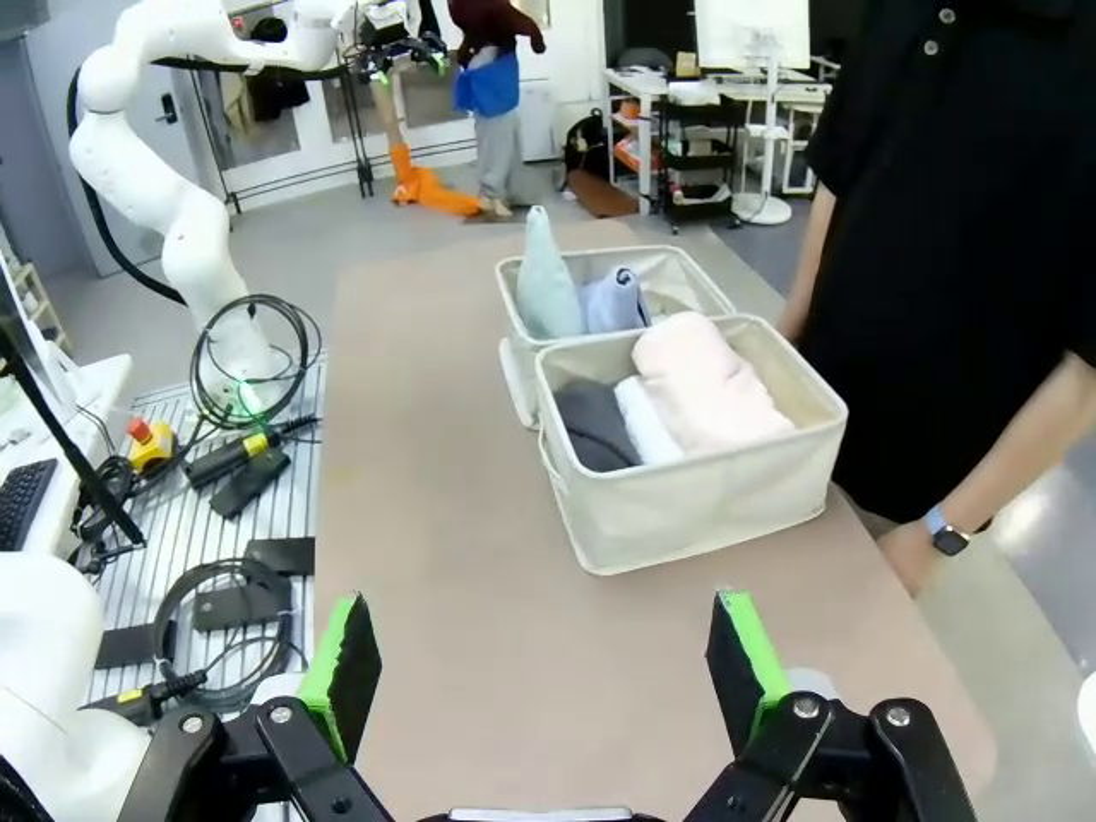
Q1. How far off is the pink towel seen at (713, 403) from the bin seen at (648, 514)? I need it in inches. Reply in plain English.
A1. The distance separating the bin seen at (648, 514) and the pink towel seen at (713, 403) is roughly 5.1 inches.

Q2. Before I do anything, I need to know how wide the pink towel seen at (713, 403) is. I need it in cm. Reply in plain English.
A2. Side to side, the width of the pink towel seen at (713, 403) is about 11.1 centimeters.

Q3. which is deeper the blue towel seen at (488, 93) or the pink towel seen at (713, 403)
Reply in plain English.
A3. Of the blue towel seen at (488, 93) and the pink towel seen at (713, 403), the one farther from the camera is the blue towel.

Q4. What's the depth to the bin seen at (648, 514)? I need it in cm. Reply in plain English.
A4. The bin seen at (648, 514) is at a depth of 56.1 centimeters.

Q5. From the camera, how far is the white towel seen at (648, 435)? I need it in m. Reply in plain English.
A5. Relative to the camera, the white towel seen at (648, 435) sits at a depth of 0.639 meters.

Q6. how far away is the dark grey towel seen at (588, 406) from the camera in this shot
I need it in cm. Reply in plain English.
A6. From the lens, the dark grey towel seen at (588, 406) is about 68.0 centimeters away.

